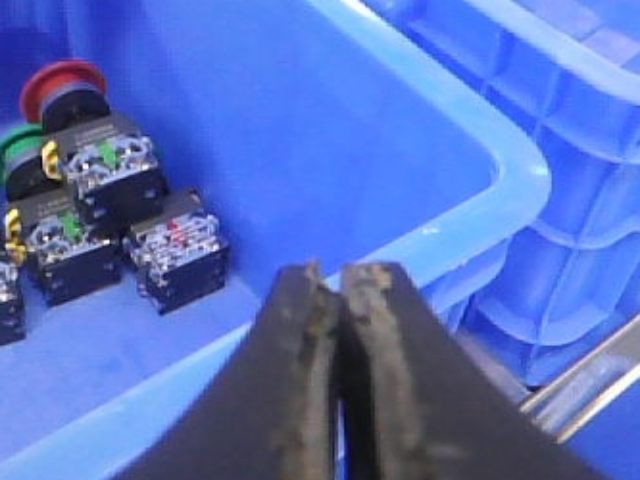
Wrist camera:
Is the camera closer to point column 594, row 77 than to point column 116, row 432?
No
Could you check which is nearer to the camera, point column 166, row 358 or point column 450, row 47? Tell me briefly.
Going with point column 450, row 47.
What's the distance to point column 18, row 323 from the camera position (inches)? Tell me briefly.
The camera is 15.5 in from point column 18, row 323.
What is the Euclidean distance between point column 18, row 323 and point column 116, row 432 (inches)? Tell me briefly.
8.2 in or so.
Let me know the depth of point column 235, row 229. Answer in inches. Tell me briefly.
Roughly 16.5 in.
